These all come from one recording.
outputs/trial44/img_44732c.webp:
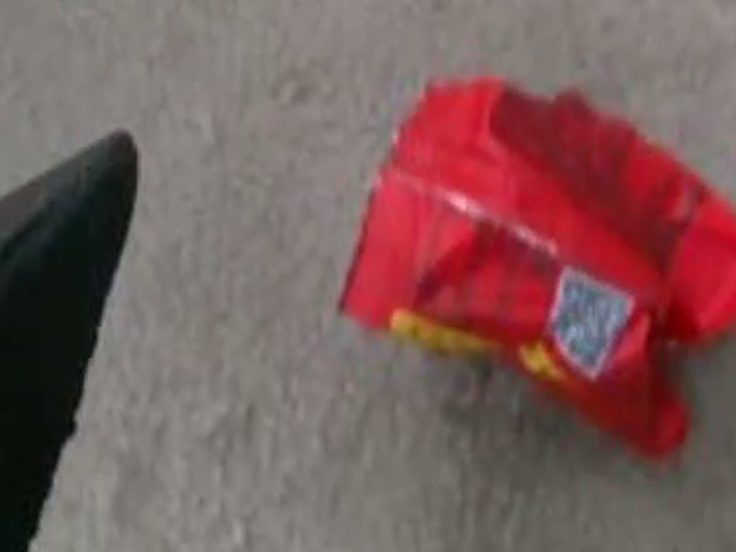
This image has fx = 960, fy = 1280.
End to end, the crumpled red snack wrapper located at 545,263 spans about 2.8 inches.
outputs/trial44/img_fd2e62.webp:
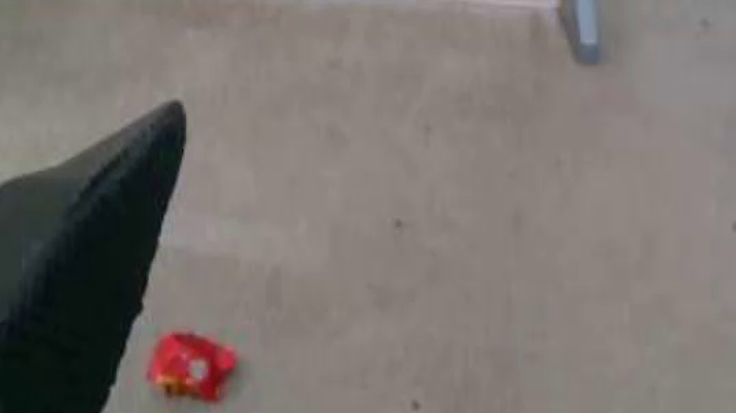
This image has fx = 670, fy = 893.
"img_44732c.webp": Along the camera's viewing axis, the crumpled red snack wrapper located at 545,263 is 6.7 inches out.
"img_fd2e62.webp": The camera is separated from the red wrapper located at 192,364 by 22.2 inches.
